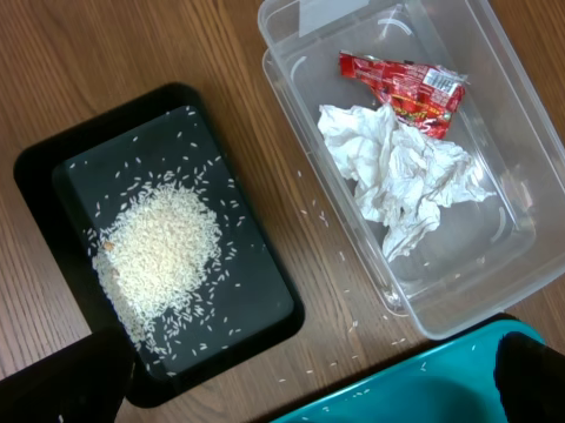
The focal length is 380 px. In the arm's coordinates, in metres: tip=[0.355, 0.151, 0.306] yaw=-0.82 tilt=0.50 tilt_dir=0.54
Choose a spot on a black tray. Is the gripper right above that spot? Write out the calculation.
Black tray: pixel (260, 306)
Where the gripper would land: (280, 255)
Gap right in the image ≈ -0.020 m
Gap up in the image ≈ -0.054 m
Image right, in the arm's axes = (cos(yaw), sin(yaw)) = (cos(-0.82), sin(-0.82)) = (0.682, -0.731)
Image up, in the arm's axes = (-sin(yaw), cos(yaw)) = (0.731, 0.682)
Move = gap right × image right + gap up × image up = -0.020 × (0.682, -0.731) + (-0.054) × (0.731, 0.682) = (-0.053, -0.022) m
New position = tip + move = (0.355, 0.151) + (-0.053, -0.022) = (0.302, 0.129) m
Distance to move = √((-0.053)² + (-0.022)²) = 0.057 m
Lined up (within 0.02 m)? 0.057 ≥ 0.02, so no
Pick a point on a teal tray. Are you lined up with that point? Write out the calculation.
Teal tray: pixel (436, 388)
Where the gripper would land: (280, 255)
Gap right in the image ≈ 0.171 m
Gap up in the image ≈ -0.146 m
Image right, in the arm's axes = (cos(yaw), sin(yaw)) = (cos(-0.82), sin(-0.82)) = (0.682, -0.731)
Image up, in the arm's axes = (-sin(yaw), cos(yaw)) = (0.731, 0.682)
Move = gap right × image right + gap up × image up = 0.171 × (0.682, -0.731) + (-0.146) × (0.731, 0.682) = (0.010, -0.225) m
New position = tip + move = (0.355, 0.151) + (0.010, -0.225) = (0.365, -0.074) m
Distance to move = √(0.010² + (-0.225)²) = 0.225 m
Lined up (within 0.02 m)? 0.225 ≥ 0.02, so no
